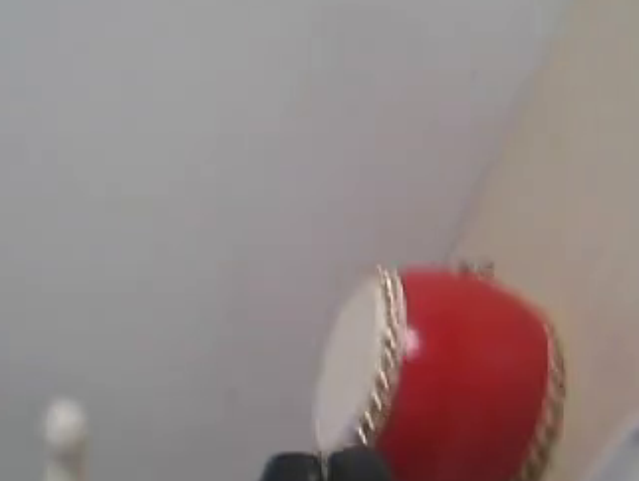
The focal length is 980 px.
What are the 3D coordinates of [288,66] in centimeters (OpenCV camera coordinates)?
(-2.0, -11.4, 64.3)

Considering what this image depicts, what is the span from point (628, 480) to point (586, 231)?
0.504 feet

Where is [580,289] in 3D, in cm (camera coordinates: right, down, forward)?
(14.0, 2.6, 52.6)

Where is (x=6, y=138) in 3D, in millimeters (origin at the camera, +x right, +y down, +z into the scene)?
(-205, -67, 642)

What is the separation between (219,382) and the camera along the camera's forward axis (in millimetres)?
775

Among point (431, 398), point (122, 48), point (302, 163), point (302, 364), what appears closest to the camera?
point (431, 398)

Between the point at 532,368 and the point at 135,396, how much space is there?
1.224ft

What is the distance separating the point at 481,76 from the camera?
2.187 feet

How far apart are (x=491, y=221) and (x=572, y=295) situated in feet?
0.51

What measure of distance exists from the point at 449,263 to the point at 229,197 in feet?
0.58

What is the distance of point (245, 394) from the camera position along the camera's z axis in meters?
0.79

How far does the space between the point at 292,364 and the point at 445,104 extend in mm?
242

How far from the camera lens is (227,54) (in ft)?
2.08

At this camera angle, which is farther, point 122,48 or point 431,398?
point 122,48

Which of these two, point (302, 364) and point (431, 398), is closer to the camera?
point (431, 398)

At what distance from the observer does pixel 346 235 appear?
0.72 m

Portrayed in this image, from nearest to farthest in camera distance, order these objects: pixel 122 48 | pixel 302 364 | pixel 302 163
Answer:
pixel 122 48, pixel 302 163, pixel 302 364

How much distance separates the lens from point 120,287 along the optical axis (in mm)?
714

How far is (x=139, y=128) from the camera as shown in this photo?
0.65 metres

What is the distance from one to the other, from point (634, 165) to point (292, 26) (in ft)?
0.78

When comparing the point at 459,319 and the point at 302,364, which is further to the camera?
the point at 302,364

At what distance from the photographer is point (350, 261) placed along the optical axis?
73.0 centimetres

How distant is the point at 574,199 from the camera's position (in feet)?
1.84
